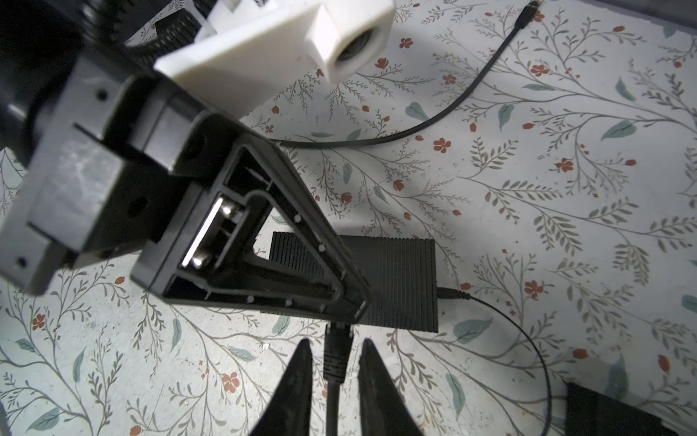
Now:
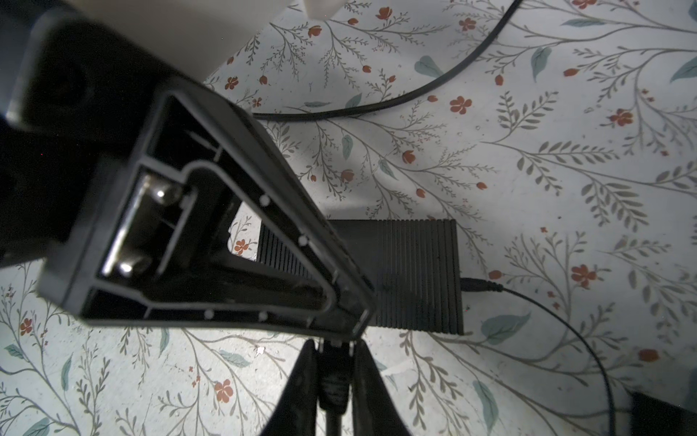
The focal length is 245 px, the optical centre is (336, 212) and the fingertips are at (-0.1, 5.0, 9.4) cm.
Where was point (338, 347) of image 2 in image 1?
[341, 329]
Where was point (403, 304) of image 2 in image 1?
[391, 307]
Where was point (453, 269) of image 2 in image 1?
[432, 280]
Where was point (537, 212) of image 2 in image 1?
[500, 236]
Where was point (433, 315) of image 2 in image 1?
[414, 316]
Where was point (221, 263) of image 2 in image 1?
[252, 263]
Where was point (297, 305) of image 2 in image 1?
[314, 295]
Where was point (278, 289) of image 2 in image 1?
[298, 283]
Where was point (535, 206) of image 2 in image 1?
[498, 232]
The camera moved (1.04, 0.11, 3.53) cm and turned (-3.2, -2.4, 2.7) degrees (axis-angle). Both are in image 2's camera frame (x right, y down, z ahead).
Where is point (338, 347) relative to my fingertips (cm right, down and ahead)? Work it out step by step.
In image 1: (341, 329)
Lens distortion: small
With the camera's turn undone = (341, 329) rotated by (3.2, 2.4, -2.7) degrees = (356, 312)
Parallax in y = 312 − 347 = -35 px
Pixels from centre = 312 − 212 = 100 px
Depth = (focal length × move down − pixels from centre × move ahead) / parallax = (245 × 0.11 − 100 × 3.53) / (-35) = (26.95 − 353) / (-35) = -326.05 / (-35) = 9.3 cm
Right of the camera ≈ 0.1 cm
Down from the camera ≈ 4.8 cm
From the fingertips = (right, down, depth) − fingertips = (0.1, 4.8, 9.3) − (-0.1, 5.0, 9.4) = (0.2, -0.2, -0.1) cm
Between the fingers? yes
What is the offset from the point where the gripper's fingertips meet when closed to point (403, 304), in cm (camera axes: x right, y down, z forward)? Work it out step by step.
In image 1: (391, 307)
Lens distortion: small, but non-square pixels can throw off triangulation
Depth ≈ 15.1 cm
Right of the camera ≈ 4.2 cm
Down from the camera ≈ 5.3 cm
From the fingertips = (right, down, depth) − fingertips = (4.2, 5.3, 15.1) − (-0.1, 5.0, 9.4) = (4.3, 0.3, 5.7) cm
Between the fingers? no
